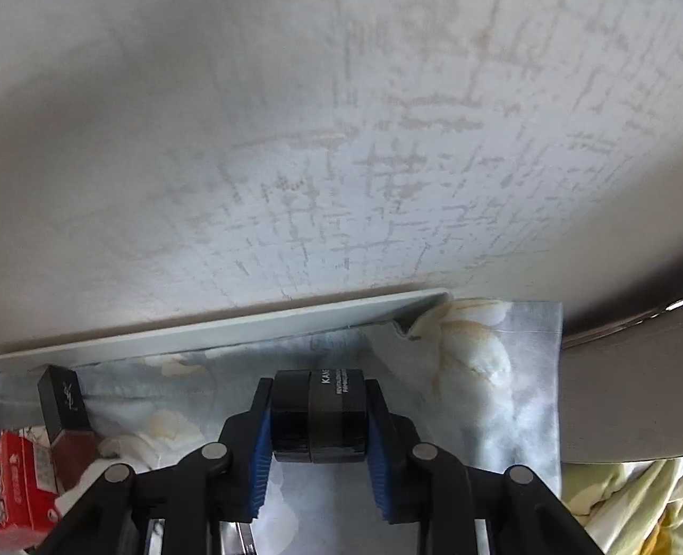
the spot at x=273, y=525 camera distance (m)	0.106
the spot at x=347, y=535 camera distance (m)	0.106
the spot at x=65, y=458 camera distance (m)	0.095
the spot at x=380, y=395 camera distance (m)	0.100
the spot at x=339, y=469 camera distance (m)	0.118
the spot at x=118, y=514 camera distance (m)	0.041
